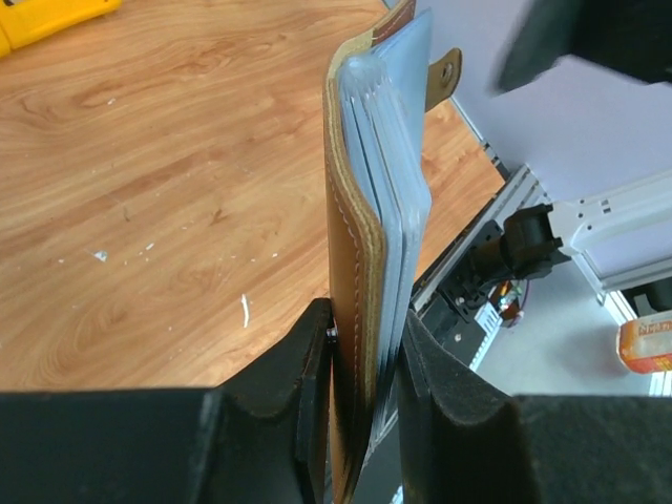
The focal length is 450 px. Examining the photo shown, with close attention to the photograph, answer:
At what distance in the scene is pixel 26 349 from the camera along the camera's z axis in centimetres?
35.5

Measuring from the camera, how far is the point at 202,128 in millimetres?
503

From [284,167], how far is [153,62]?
0.173 m

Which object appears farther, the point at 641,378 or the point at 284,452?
the point at 641,378

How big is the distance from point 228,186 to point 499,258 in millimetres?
373

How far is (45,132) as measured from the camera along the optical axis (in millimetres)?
415

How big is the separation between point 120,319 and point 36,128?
18.3 centimetres

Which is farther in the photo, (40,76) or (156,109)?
(156,109)

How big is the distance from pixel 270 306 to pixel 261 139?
201 millimetres

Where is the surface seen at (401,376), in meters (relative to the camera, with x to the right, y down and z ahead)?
(0.016, 0.030, 0.107)

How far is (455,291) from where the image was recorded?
628mm

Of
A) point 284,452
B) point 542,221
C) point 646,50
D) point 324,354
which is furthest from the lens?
point 542,221

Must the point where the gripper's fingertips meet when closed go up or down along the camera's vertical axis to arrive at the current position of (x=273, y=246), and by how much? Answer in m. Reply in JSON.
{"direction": "up", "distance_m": 0.026}

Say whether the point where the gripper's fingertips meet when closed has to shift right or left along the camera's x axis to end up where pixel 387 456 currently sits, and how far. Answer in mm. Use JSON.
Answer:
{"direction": "right", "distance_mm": 46}

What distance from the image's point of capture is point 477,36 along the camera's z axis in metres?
0.791

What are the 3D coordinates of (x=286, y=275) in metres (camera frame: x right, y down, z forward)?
(-0.053, 0.026, 0.497)

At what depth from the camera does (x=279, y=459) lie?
0.204ft

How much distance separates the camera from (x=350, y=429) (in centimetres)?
11.6

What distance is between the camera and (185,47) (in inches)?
20.72

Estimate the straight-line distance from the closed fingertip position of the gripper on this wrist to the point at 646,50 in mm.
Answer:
151

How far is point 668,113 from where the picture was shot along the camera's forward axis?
2.237 ft

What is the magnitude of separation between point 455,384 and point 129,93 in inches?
19.11

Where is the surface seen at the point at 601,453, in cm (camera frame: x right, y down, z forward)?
(1.9, 1.4, 3.0)

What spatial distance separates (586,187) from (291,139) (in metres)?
0.592

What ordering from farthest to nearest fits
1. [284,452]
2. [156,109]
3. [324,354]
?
[156,109], [324,354], [284,452]

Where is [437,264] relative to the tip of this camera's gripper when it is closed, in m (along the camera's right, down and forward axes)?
(0.135, -0.003, 0.492)

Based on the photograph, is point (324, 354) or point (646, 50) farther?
point (646, 50)
